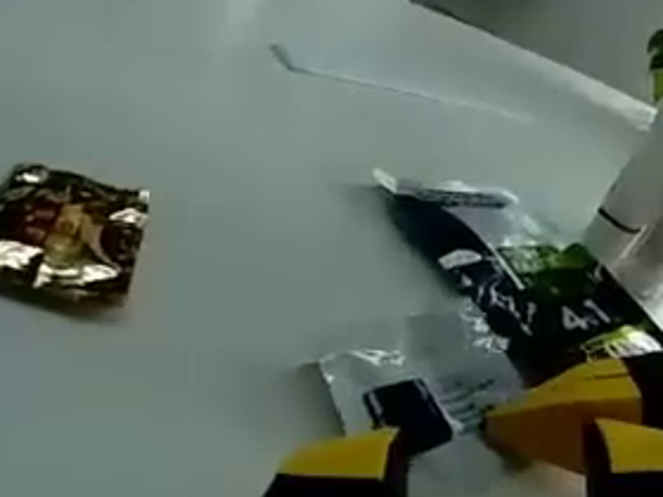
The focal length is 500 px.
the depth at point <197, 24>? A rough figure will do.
about 15 in
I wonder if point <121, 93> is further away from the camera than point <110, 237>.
yep
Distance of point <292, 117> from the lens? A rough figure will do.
about 12 in
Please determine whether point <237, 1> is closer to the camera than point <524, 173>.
nope
